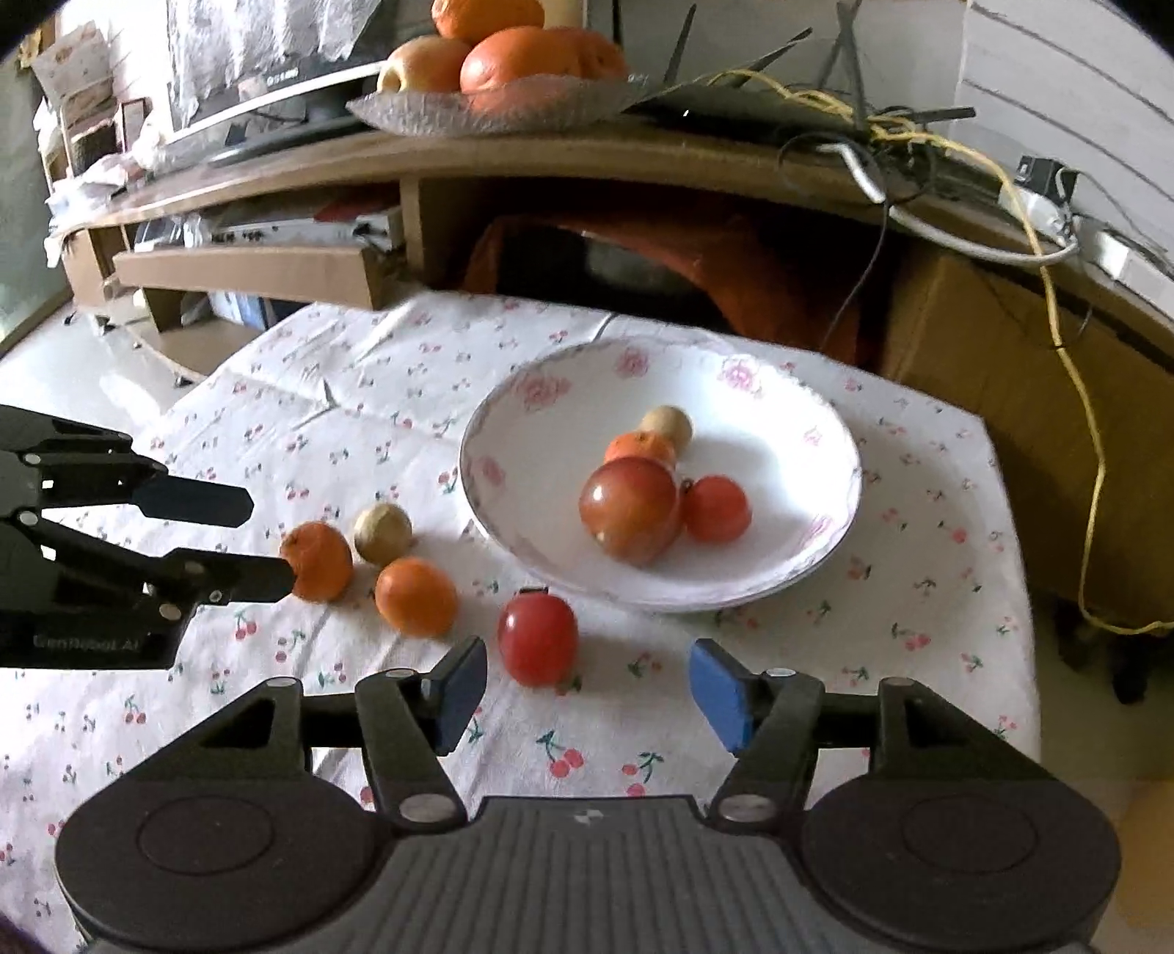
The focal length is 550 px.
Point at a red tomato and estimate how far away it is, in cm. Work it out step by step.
Location: (538, 639)
Edges: (537, 587), (537, 687)
Size in the image = 687 − 587 = 100 px
True size ≈ 3.6 cm
Depth = focal length × true size ÷ size in the image = 550 × 3.6 ÷ 100 = 19.8 cm
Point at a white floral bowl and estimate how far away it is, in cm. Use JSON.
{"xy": [529, 456], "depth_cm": 26.4}
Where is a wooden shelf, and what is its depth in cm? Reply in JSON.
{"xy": [661, 158], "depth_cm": 28.8}
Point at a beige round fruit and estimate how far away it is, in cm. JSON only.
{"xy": [382, 534], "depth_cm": 22.7}
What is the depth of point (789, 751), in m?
0.068
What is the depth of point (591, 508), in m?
0.214
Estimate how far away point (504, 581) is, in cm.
23.1
